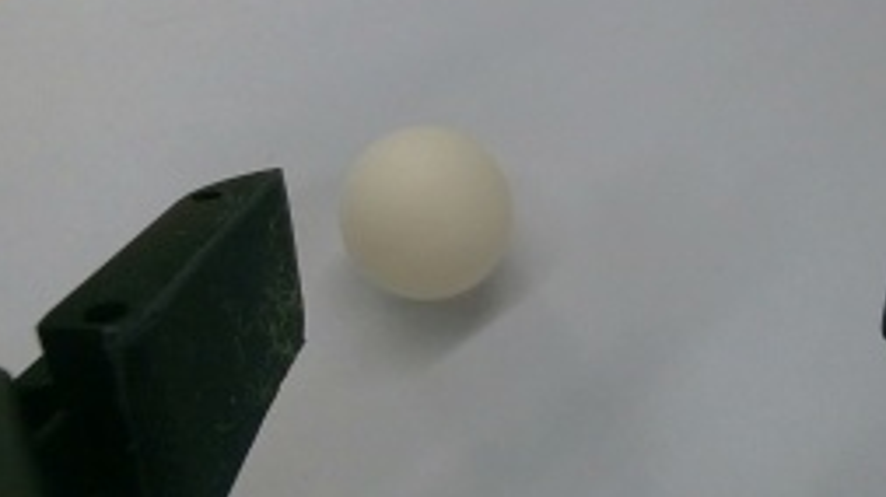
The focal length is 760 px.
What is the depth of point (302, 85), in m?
0.21
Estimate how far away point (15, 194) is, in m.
0.20
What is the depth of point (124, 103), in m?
0.21
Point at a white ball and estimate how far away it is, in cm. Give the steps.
Pixel: (425, 201)
Edge pixels: (425, 127), (425, 299)
Size in pixels = 299 - 127 = 172 px
Actual size ~ 3.8 cm
Distance = focal length * actual size / size in pixels = 760 * 3.8 / 172 = 16.8 cm
